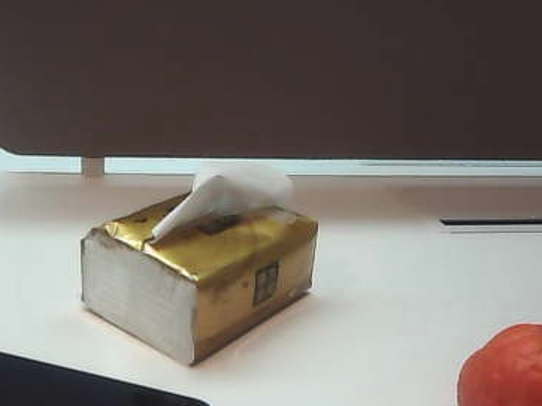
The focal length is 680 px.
Operator: How long is the tissue pack @ (185, 290) physically? Tell me briefly.
Robot: Approximately 15.6 cm.
Operator: I want to know how far the wrinkled orange-red fruit @ (541, 403) is from the camera. Tell me briefly.
Robot: I'd say 30.8 cm.
Operator: Estimate how far from the lens the tissue pack @ (185, 290) is. Tell me briefly.
Robot: It's 38.6 cm away.
